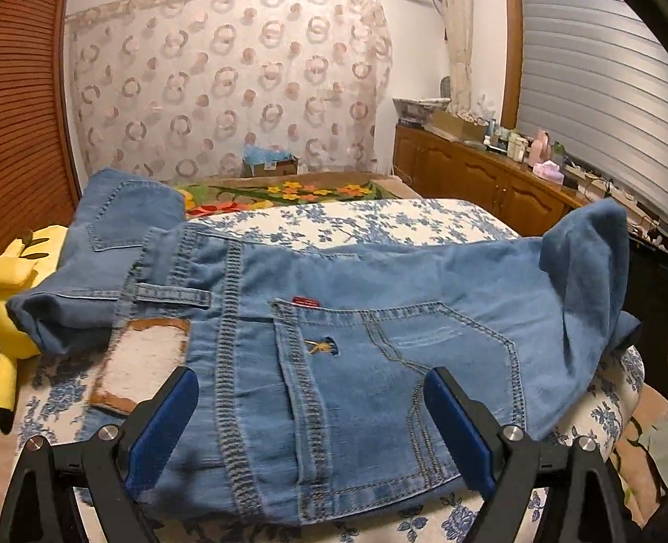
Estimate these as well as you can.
The distance from the camera to the quilt located at (356,219) is forty-seven centimetres.
Comparing the surface at (374,60) with the surface at (132,348), the object at greater depth is the surface at (374,60).
Looking at the surface at (255,61) and the surface at (58,292), the camera sits closer to the surface at (58,292).
Of the surface at (161,174) and the surface at (523,197), the one farther from the camera is the surface at (161,174).
From the lens, the surface at (517,134) is about one hundred fifty-eight centimetres away.
Taking depth into account, the surface at (523,197) and the quilt located at (356,219) are one hundred thirty-five centimetres apart.
The surface at (132,348) and the surface at (517,134) sit about two hundred twenty-one centimetres from each other.
